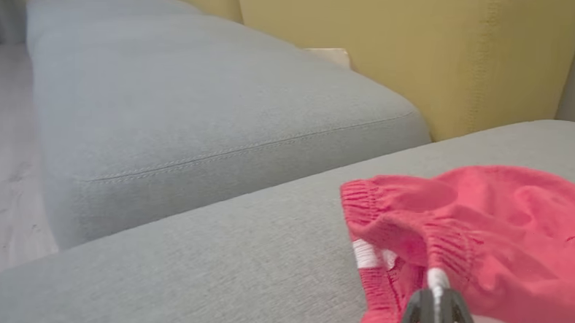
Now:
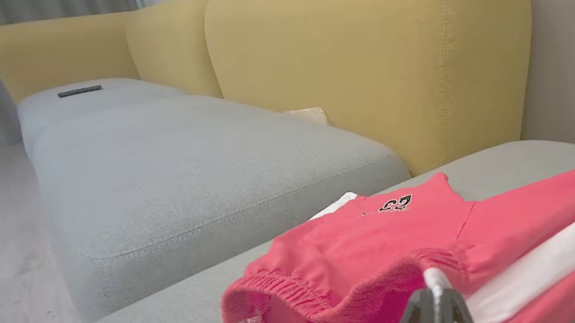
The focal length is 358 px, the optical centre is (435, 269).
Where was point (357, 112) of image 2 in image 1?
[384, 60]
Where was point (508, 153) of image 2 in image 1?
[542, 131]
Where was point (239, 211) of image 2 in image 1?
[239, 149]
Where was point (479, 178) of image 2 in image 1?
[508, 154]
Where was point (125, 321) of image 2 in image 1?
[85, 258]
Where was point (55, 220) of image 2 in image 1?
[40, 130]
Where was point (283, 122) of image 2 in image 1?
[302, 59]
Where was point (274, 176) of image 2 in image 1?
[283, 116]
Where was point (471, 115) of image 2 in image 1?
[507, 83]
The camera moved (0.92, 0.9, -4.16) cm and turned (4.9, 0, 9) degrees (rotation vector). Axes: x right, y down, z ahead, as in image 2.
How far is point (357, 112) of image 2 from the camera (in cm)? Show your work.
Match in image 1: (384, 60)
Lens distortion: small
With the camera's turn undone = (384, 60) rotated by (-4.9, 0, -9) degrees = (358, 109)
Disparity in y = 109 - 112 = -3 px, too small to triangulate
Depth by eye ≈ 81.1 cm
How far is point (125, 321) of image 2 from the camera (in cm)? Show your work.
Match in image 1: (85, 258)
Lens distortion: too large to triangulate
Depth by eye ≈ 27.2 cm
